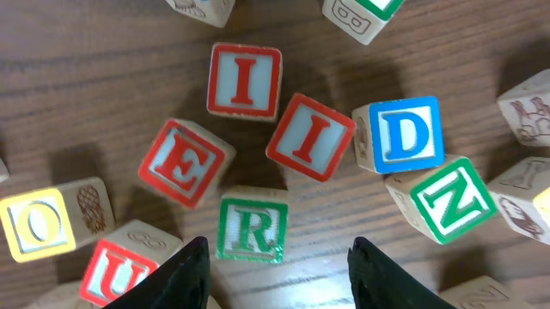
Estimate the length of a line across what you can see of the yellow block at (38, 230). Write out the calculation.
Real span ~ 2.9 cm
Edge pixels: (28, 193), (45, 256)
Span in the image = sqrt((45 - 28)**2 + (256 - 193)**2) = 65 px
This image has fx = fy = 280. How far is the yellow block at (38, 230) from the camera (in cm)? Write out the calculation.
Depth = focal length * real span / span in the image = 280 * 2.9 / 65 = 12.5 cm
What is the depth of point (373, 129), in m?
0.12
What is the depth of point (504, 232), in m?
0.15
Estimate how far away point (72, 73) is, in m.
0.15
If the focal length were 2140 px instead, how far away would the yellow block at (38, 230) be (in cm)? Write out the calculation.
Depth = focal length * real span / span in the image = 2140 * 2.9 / 65 = 95.5 cm
